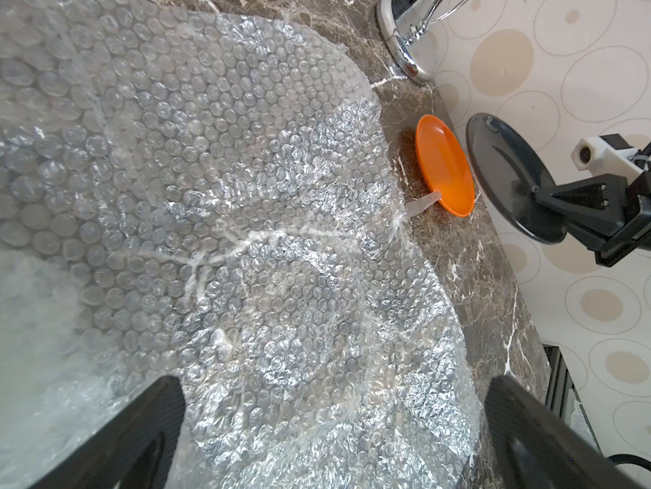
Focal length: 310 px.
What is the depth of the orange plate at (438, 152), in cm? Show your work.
True size ~ 14.9 cm
Edge pixels: (426, 114), (462, 216)
Size in the image = sqrt((462 - 426)**2 + (216 - 114)**2) = 108 px
Depth = focal length * true size / size in the image = 310 * 14.9 / 108 = 42.8 cm
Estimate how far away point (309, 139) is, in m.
0.293
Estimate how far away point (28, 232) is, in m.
0.146
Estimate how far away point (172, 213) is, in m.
0.192
